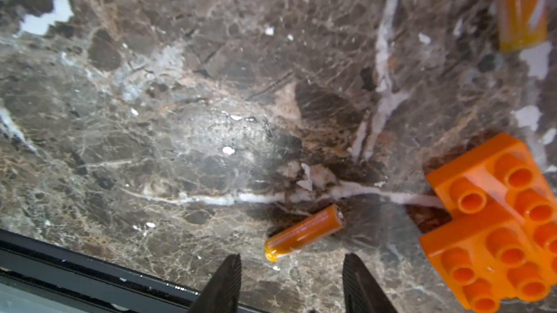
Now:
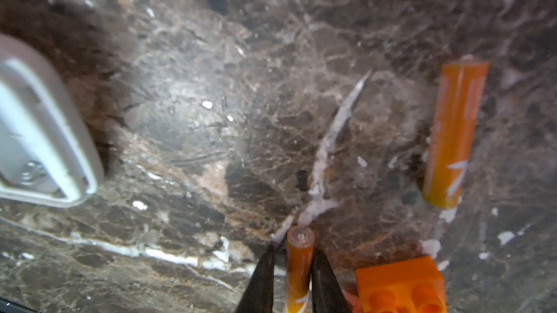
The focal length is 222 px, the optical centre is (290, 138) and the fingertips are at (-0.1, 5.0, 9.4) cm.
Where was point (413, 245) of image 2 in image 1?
[504, 120]
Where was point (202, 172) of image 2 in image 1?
[275, 100]
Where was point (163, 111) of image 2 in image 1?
[235, 51]
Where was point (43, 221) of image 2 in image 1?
[158, 188]
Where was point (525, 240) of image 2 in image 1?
out of view
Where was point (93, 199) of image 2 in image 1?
[191, 155]
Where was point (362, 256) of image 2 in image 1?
[448, 149]
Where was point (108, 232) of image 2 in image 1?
[207, 185]
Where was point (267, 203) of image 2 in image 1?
[338, 115]
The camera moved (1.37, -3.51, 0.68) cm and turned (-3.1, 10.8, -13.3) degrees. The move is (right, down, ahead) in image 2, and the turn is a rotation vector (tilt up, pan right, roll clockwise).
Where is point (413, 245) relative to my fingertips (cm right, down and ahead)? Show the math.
Match in image 1: (504, 120)
Lens distortion: small
Without the rotation = (504, 120) rotated by (3.1, -10.8, 13.3) degrees = (435, 150)
Shift in y = 150 - 245 = -95 px
Pixels from centre = 150 - 138 = 12 px
Depth = (focal length × move down - pixels from centre × move ahead) / shift = (222 × (-3.51) - 12 × 0.68) / (-95) = (-779.22 - 8.16) / (-95) = -787.38 / (-95) = 8.3 cm
Right of the camera ≈ 4.6 cm
Down from the camera ≈ 3.7 cm
Offset = (right, down, depth) - fingertips = (4.6, 3.7, 8.3) - (-0.1, 5.0, 9.4) = (4.7, -1.3, -1.1) cm
Between the fingers? maybe
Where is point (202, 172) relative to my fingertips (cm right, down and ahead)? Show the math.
Match in image 1: (275, 100)
Lens distortion: small
Without the rotation = (275, 100) rotated by (3.1, -10.8, 13.3) degrees = (243, 79)
Shift in y = 79 - 172 = -93 px
Pixels from centre = 79 - 138 = -59 px
Depth = (focal length × move down - pixels from centre × move ahead) / shift = (222 × (-3.51) - (-59) × 0.68) / (-93) = (-779.22 - (-40.12)) / (-93) = -739.1 / (-93) = 7.9 cm
Right of the camera = (x - centre x) × depth / focal length = (202 - 290) × 7.9 / 222 = -3.1 cm
Down from the camera = (y - centre y) × depth / focal length = (172 - 138) × 7.9 / 222 = 1.2 cm
Offset = (right, down, depth) - fingertips = (-3.1, 1.2, 7.9) - (-0.1, 5.0, 9.4) = (-3.0, -3.8, -1.5) cm
Between the fingers? no
